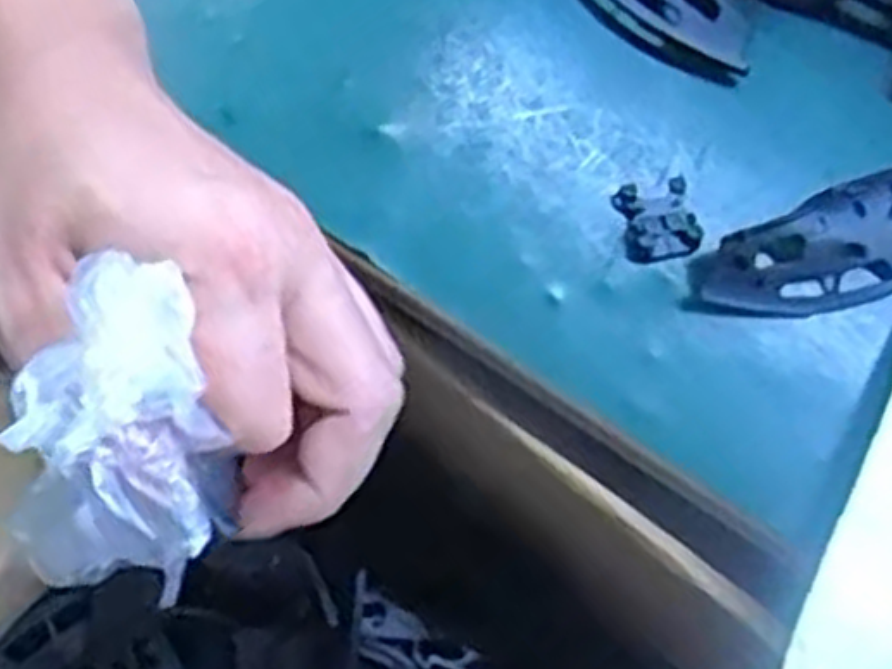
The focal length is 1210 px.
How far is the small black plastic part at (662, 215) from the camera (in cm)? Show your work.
Endpoints: (631, 181), (654, 264)
True size ≈ 2.6 cm
Size in pixels = √((654 - 631)² + (264 - 181)²) = 86 px
Depth = focal length · true size / size in pixels = 1210 · 2.6 / 86 = 36.6 cm
